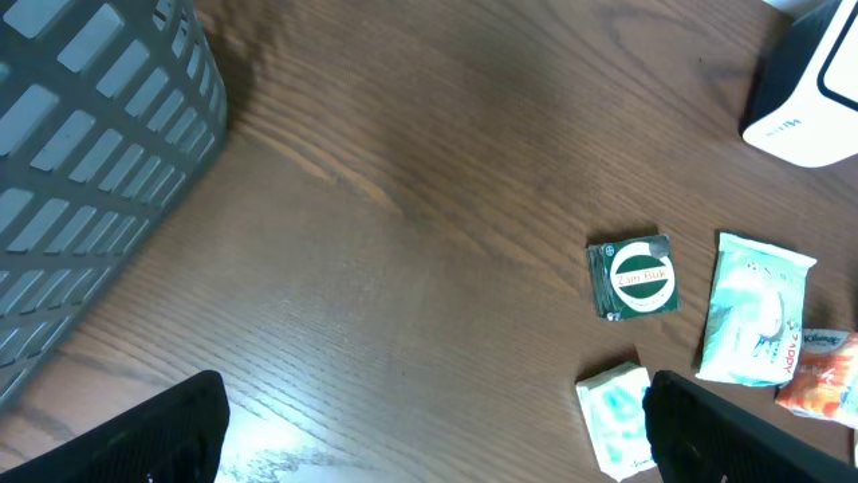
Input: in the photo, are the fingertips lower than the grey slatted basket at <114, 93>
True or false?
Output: True.
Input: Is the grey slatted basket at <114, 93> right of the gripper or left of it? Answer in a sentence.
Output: With respect to the fingers, the grey slatted basket at <114, 93> is located on the left.
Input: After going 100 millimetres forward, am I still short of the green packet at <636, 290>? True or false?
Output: true
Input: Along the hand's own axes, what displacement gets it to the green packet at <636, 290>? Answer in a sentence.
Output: Go 16.2 centimetres to the right, 11.3 centimetres down and 22.1 centimetres forward.
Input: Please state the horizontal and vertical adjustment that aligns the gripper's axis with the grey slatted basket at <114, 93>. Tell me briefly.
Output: Move 13.3 centimetres to the left and 4.9 centimetres up.
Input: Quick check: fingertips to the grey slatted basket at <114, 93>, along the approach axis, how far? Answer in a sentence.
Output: The fingertips would come level with the grey slatted basket at <114, 93> after a forward move of 12.0 centimetres.
